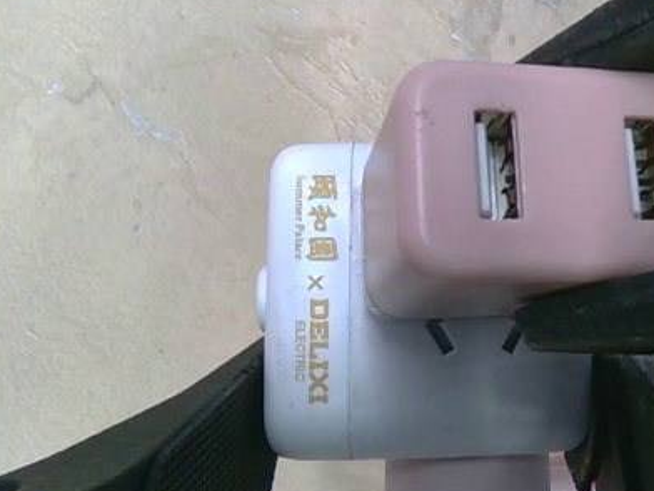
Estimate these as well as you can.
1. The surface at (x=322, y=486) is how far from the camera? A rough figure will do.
26cm
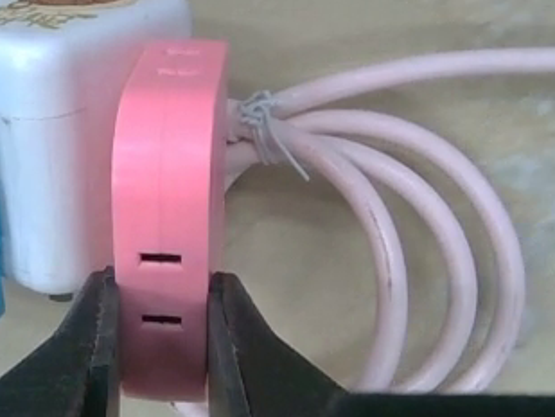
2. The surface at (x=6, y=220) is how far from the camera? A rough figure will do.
16cm
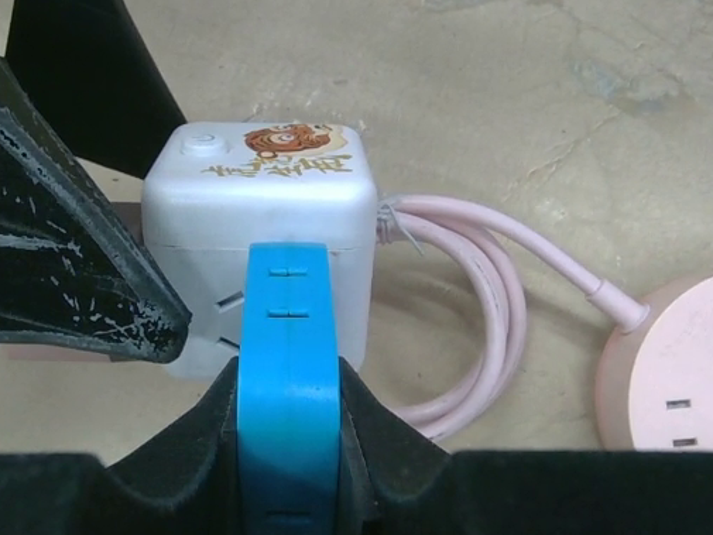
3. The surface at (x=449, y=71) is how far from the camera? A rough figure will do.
29cm
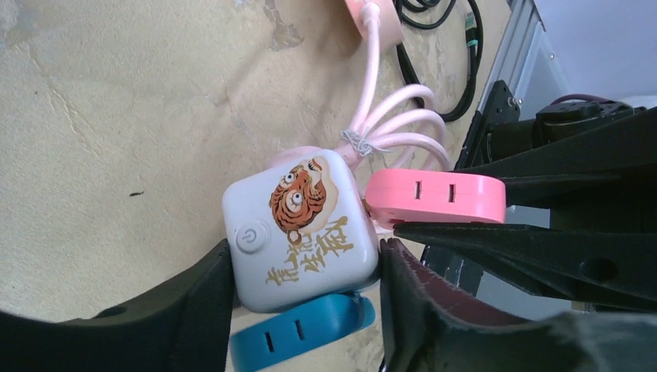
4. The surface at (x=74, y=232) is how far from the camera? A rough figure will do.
18cm
